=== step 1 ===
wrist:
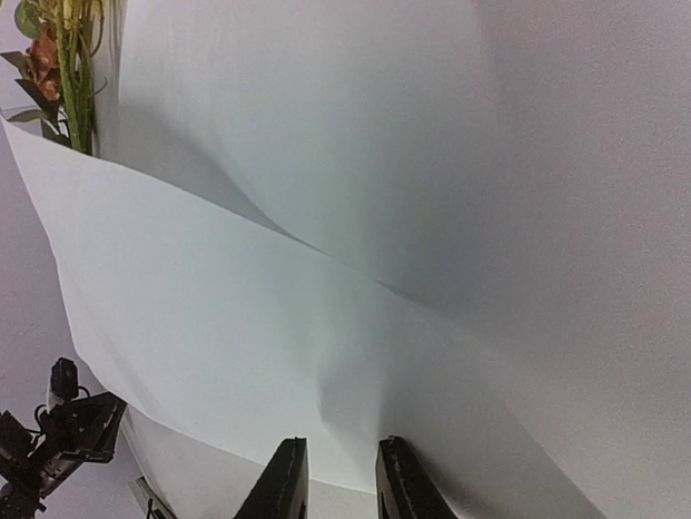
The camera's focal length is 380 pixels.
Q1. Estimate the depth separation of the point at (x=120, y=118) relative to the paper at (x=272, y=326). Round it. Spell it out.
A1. Seven centimetres

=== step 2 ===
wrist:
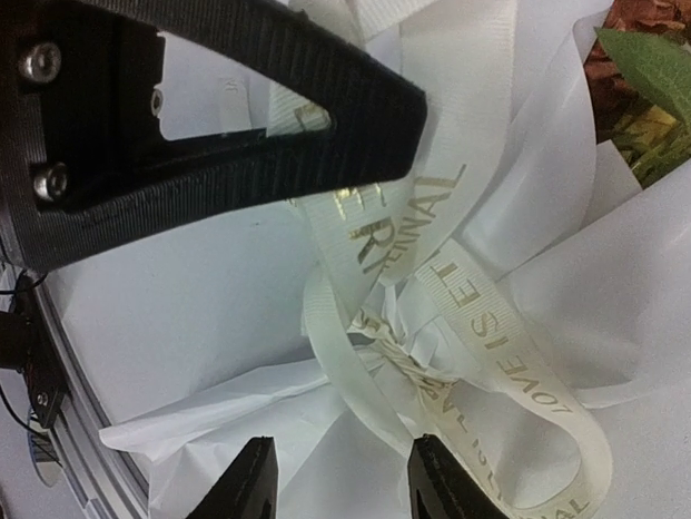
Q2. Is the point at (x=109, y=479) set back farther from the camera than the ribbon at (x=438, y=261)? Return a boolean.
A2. True

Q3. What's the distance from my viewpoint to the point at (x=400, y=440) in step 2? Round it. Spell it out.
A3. Eleven centimetres

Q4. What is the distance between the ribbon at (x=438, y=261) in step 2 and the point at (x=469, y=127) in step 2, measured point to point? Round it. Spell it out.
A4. Five centimetres

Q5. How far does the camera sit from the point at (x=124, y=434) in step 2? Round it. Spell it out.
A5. Sixteen centimetres

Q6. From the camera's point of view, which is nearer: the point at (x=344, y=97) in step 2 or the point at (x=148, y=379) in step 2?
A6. The point at (x=344, y=97) in step 2

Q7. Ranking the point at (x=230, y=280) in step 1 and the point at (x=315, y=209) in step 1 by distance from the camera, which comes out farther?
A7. The point at (x=230, y=280) in step 1

